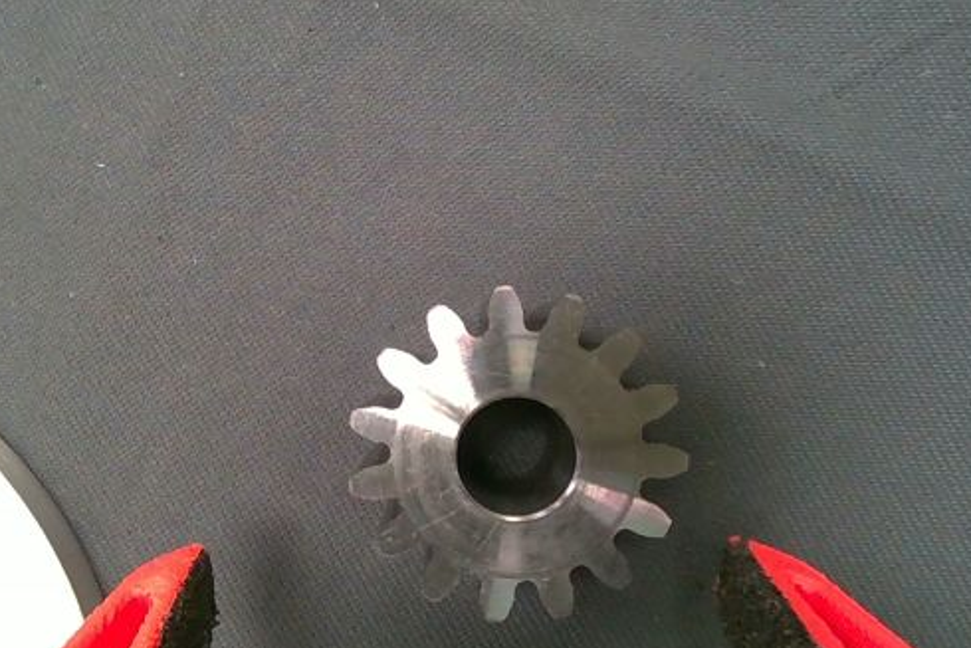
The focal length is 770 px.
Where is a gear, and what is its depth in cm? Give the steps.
Position in the image: (498, 516)
Opposite edges: (391, 453), (682, 453)
Span in the image = 682 - 391 = 291 px
Actual span ≈ 3.7 cm
Depth = focal length · actual span / span in the image = 770 · 3.7 / 291 = 9.8 cm
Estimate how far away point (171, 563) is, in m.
0.092
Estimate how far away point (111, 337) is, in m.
0.121
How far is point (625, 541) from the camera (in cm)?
11.9
